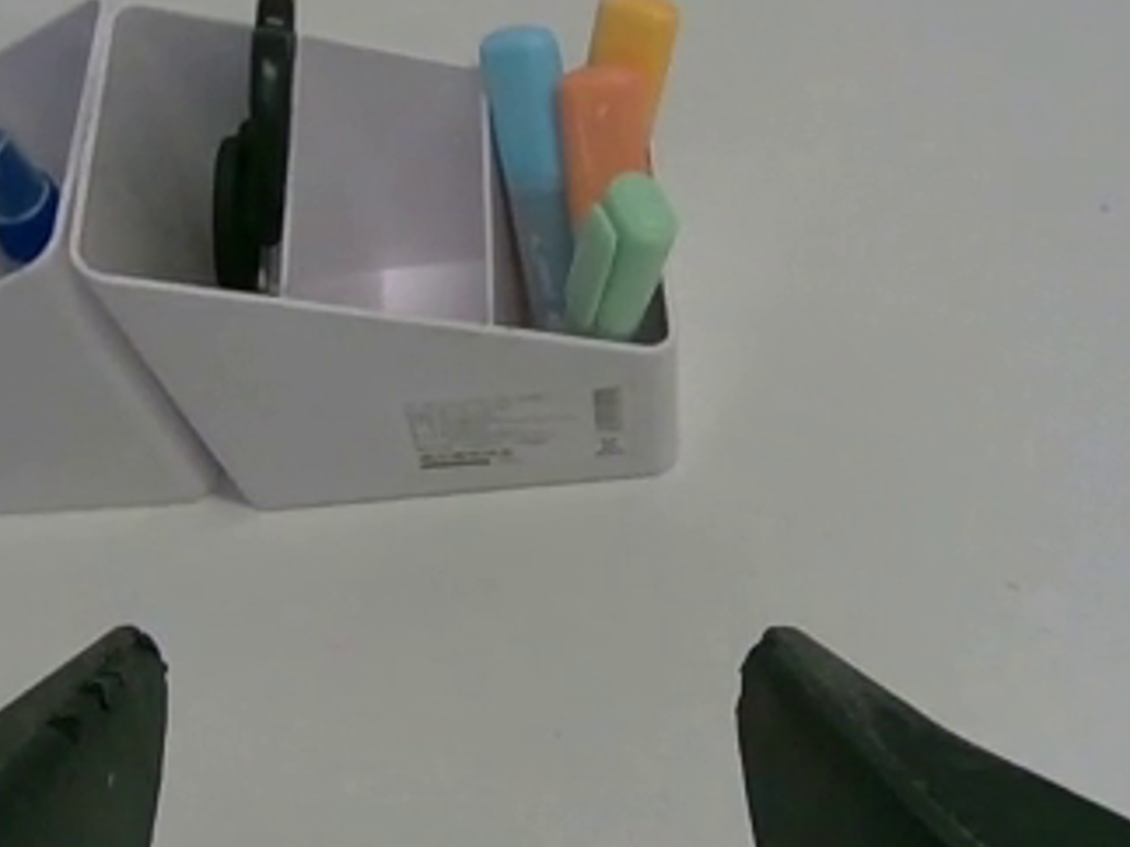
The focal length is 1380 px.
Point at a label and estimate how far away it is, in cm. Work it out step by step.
Pixel: (526, 428)
Edge pixels: (413, 438), (625, 422)
Apparent span = √((625 - 413)² + (438 - 422)²) = 213 px
Actual span ≈ 6.2 cm
Depth = focal length × actual span / apparent span = 1380 × 6.2 / 213 = 40.2 cm
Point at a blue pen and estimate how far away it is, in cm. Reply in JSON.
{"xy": [516, 54], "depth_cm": 38.3}
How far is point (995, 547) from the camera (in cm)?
40.3
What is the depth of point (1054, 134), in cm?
47.1
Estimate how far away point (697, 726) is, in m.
0.392
